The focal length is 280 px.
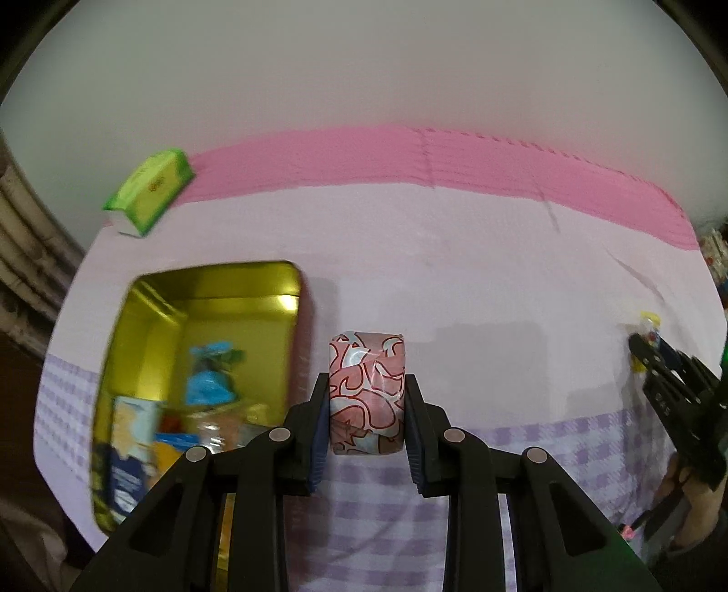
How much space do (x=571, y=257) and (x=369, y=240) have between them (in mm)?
212

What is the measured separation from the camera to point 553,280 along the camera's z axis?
0.719 feet

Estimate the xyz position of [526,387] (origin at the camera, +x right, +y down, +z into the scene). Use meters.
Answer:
(0.118, 0.058, 0.176)

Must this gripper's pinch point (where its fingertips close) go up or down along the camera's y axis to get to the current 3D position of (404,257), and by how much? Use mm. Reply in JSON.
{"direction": "up", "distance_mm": 78}

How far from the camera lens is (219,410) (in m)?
0.16

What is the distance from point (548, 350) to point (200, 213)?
0.40 m

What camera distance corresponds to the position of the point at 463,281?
22.2 cm

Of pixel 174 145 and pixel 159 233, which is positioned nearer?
pixel 159 233

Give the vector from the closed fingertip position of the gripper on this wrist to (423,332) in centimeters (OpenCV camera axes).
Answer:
(4.3, -1.7, 7.2)

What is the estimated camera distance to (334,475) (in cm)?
15.7

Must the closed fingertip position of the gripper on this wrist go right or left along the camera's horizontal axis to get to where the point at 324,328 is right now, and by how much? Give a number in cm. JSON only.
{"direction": "left", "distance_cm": 3.0}

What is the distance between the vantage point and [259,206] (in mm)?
284

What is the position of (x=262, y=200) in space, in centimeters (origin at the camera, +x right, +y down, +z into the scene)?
(-11.8, -12.3, 28.9)

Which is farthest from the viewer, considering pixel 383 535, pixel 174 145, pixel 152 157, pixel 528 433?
pixel 174 145

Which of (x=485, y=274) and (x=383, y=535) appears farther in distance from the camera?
(x=485, y=274)

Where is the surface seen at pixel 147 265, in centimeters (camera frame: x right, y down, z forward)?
(-25.9, -5.1, 25.8)

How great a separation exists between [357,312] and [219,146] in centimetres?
39.4

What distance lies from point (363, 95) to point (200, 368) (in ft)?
1.25

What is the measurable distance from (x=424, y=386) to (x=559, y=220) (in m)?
0.25

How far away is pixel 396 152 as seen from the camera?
31.9cm

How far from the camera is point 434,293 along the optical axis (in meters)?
0.22

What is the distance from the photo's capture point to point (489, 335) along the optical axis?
198 mm

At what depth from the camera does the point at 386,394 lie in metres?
0.10

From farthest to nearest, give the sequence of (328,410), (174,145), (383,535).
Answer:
(174,145) > (383,535) > (328,410)

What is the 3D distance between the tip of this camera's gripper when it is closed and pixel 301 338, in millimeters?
90

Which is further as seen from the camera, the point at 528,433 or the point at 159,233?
the point at 159,233

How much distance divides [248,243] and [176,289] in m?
0.09
